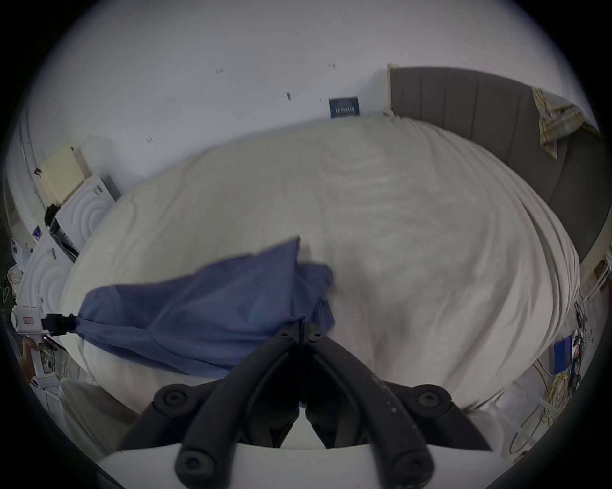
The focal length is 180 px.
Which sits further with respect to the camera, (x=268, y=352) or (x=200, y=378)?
(x=200, y=378)

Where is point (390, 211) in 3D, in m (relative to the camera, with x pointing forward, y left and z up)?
(0.264, -0.134, 0.054)

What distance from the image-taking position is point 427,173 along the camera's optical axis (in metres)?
0.308

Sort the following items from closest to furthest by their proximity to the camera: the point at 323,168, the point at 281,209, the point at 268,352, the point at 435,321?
the point at 268,352, the point at 435,321, the point at 281,209, the point at 323,168

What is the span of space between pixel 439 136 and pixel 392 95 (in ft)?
1.775

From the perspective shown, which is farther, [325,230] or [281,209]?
[281,209]

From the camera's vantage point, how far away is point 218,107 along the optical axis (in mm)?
768

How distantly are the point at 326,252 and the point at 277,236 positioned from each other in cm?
8.1

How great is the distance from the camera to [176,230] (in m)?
0.335

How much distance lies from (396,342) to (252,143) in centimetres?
80.5

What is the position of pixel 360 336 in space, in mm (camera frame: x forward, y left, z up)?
(158, -54, -90)

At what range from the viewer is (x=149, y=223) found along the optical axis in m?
0.395

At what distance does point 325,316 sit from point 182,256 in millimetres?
272

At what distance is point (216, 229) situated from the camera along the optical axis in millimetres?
307

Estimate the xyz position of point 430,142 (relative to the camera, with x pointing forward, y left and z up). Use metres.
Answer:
(0.395, -0.365, 0.303)

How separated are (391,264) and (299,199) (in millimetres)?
195

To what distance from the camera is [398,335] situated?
149 millimetres

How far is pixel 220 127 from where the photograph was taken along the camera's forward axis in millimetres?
862

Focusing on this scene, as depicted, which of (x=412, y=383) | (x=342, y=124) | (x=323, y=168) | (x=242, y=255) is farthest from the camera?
(x=342, y=124)

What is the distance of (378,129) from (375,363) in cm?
69.4

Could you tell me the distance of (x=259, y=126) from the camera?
90.1cm

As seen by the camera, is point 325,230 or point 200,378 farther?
point 325,230

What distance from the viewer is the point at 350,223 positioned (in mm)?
262
